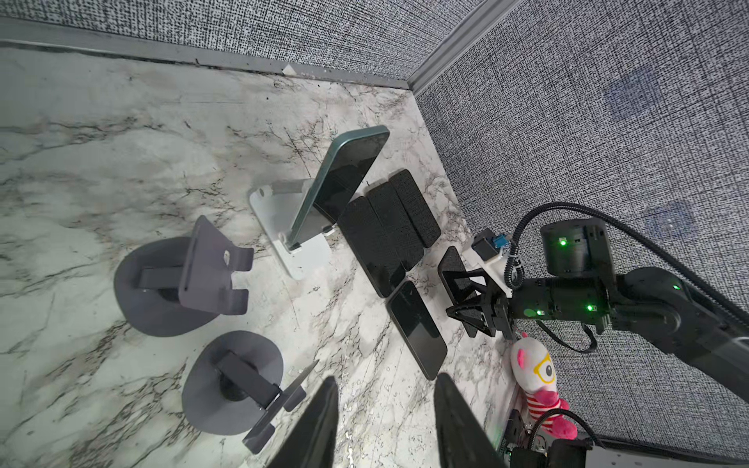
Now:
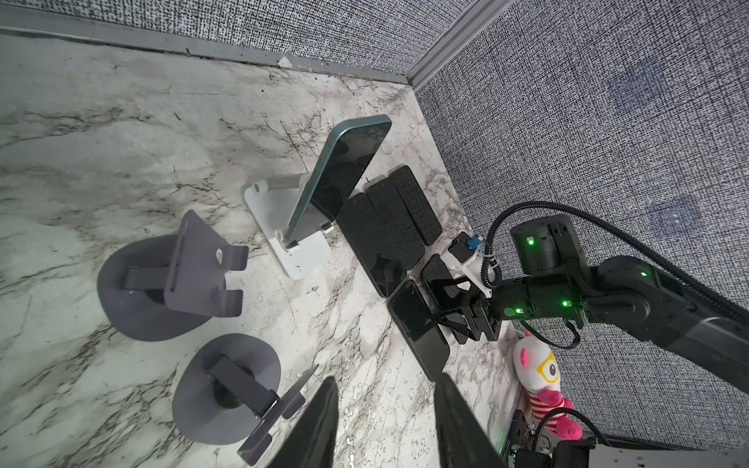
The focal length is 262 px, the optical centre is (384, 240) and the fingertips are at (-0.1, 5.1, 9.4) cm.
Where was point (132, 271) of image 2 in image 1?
[145, 271]
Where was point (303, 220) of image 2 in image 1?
[305, 223]
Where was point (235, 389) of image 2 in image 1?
[240, 383]
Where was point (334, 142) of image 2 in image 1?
[336, 152]
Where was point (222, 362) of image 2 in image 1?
[229, 357]
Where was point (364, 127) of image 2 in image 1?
[364, 138]
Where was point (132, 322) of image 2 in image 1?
[145, 318]
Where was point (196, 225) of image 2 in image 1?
[207, 228]
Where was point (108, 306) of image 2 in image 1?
[124, 303]
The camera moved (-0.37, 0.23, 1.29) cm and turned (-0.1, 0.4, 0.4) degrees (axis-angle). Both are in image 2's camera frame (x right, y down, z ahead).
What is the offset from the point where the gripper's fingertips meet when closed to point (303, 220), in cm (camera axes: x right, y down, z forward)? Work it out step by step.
Match in image 1: (305, 223)
Lens distortion: small
With the camera's turn undone = (305, 223) rotated by (0.1, -0.4, -0.4) degrees = (303, 223)
Shift in y = 223 - 220 = 3 px, too small to triangulate
Depth by eye ≈ 24.9 cm
Right of the camera = (x - centre x) * depth / focal length = (303 - 384) * 24.9 / 262 = -7.7 cm
Down from the camera = (y - centre y) * depth / focal length = (220 - 240) * 24.9 / 262 = -1.9 cm
Offset = (right, down, depth) - fingertips = (-7.7, -1.9, 24.9) - (-0.1, 5.1, 9.4) = (-7.6, -7.0, 15.5) cm
Between the fingers? no
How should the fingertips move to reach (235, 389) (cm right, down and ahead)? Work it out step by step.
Match in image 1: (240, 383)
Lens distortion: small
With the camera's turn undone = (240, 383) rotated by (0.1, -0.4, -0.4) degrees = (239, 384)
Shift in y = 384 - 389 = -5 px, too small to triangulate
Depth by eye ≈ 21.1 cm
Right of the camera ≈ -12.2 cm
Down from the camera ≈ 11.3 cm
Offset = (right, down, depth) - fingertips = (-12.2, 11.3, 21.1) - (-0.1, 5.1, 9.4) = (-12.1, 6.2, 11.7) cm
Between the fingers? no
